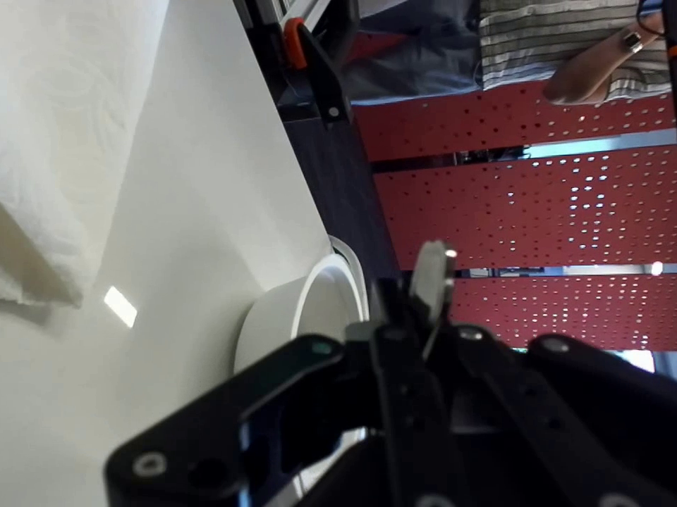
[request] distance from camera to the white bowl at pixel column 269, row 324?
1) 308 millimetres
2) 507 millimetres
3) 834 millimetres
[reply] 1
[request] distance from camera to the spot at column 358, row 75?
1) 1730 millimetres
2) 869 millimetres
[reply] 1
[request] distance from camera to the spot at column 56, row 447?
1) 296 millimetres
2) 194 millimetres
[reply] 2
[request] distance from camera to the spot at column 532, row 350?
1) 556 millimetres
2) 124 millimetres
3) 1178 millimetres
4) 262 millimetres
[reply] 2
[request] distance from camera to the spot at column 137, row 358?
1) 507 millimetres
2) 241 millimetres
3) 349 millimetres
[reply] 2
[request] distance from camera to the spot at column 151, row 141?
1) 371 millimetres
2) 257 millimetres
3) 123 millimetres
4) 178 millimetres
[reply] 2
[request] What's the distance from my viewpoint to the spot at column 251, row 289?
1) 352 millimetres
2) 653 millimetres
3) 2249 millimetres
4) 1212 millimetres
[reply] 1
